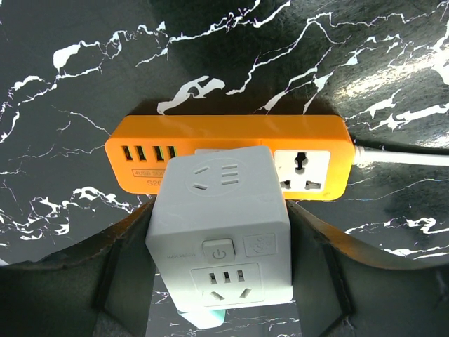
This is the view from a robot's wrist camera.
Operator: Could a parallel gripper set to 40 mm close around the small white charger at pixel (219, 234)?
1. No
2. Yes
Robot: 1
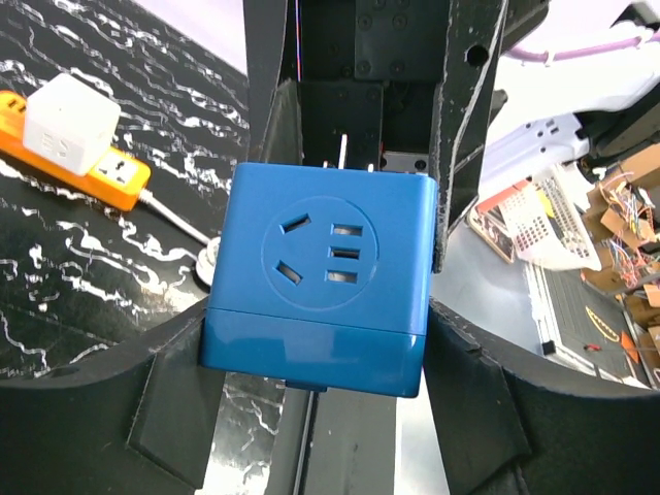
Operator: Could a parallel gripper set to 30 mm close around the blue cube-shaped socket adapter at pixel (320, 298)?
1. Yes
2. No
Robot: 2
